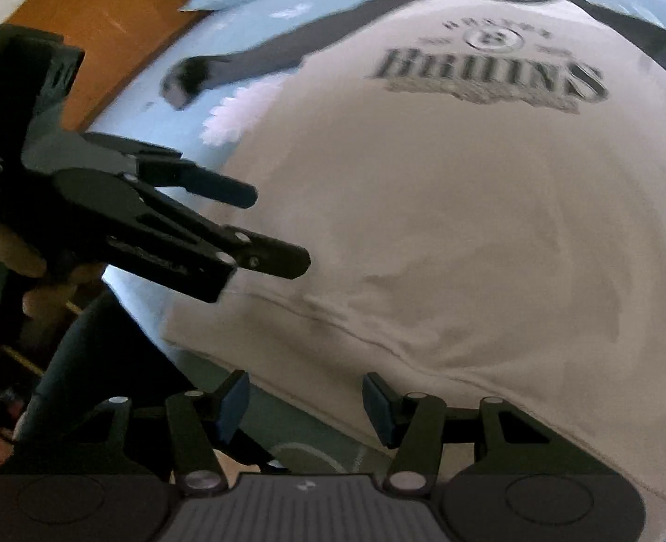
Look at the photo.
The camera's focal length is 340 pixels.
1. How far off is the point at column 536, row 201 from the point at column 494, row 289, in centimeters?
6.7cm
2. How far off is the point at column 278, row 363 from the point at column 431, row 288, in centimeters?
10.0cm
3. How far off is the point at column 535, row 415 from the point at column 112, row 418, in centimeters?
16.5cm
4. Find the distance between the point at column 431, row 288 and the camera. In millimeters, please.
186mm
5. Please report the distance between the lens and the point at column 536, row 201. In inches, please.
7.2in
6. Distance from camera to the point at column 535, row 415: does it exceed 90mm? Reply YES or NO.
YES
